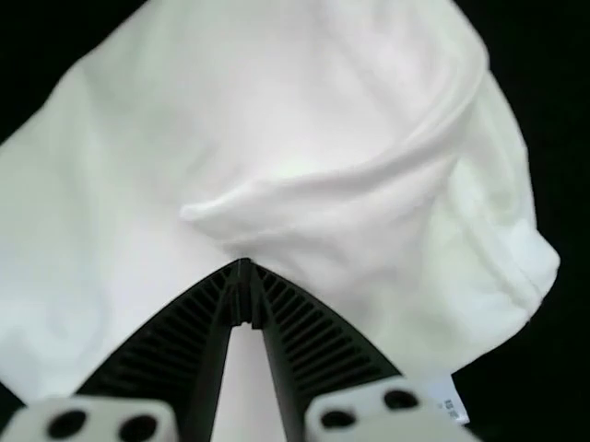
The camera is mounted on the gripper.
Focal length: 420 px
1. what depth is pixel [211, 337] at
Tell me briefly.
10.4 cm or so.
2. depth of pixel [358, 337]
Tell me briefly.
10.3 cm, roughly.
3. Is pixel [299, 363] in excess of 20 cm from the lens? (yes/no)
No
4. Depth estimate for pixel [174, 371], please. Tell me briefly.
About 9.2 cm from the camera.
